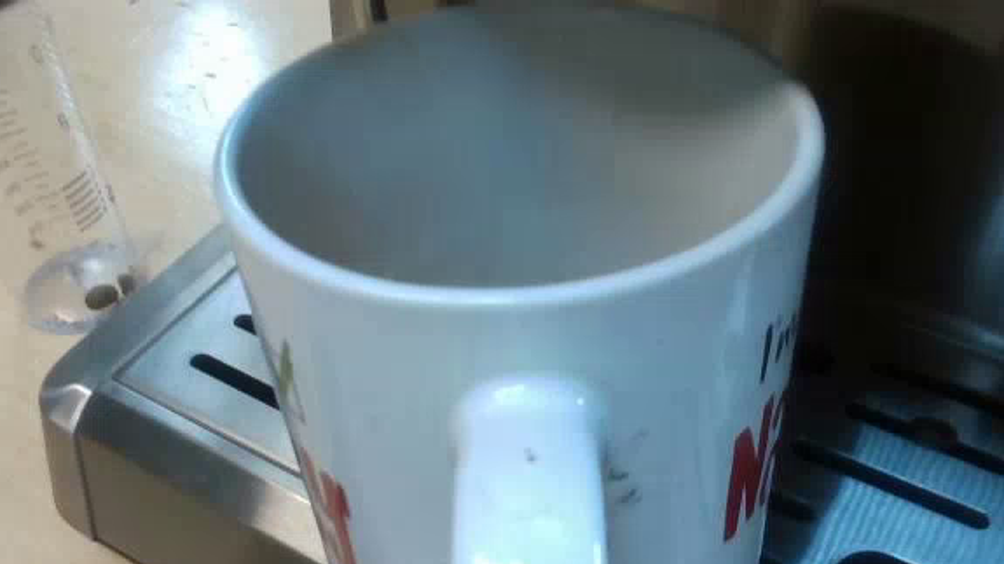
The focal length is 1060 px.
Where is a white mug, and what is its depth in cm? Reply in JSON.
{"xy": [521, 227], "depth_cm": 19.1}
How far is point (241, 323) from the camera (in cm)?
26.3
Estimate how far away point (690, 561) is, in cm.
15.6
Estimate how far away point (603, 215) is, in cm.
18.7
